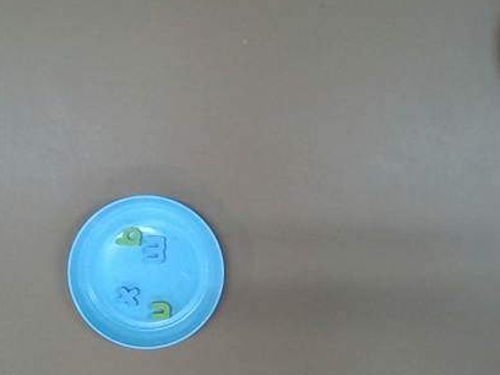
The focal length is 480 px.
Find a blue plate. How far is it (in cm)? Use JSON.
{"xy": [145, 266], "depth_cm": 62.8}
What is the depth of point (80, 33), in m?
0.606
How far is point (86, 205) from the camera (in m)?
0.624
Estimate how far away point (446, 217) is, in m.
0.641
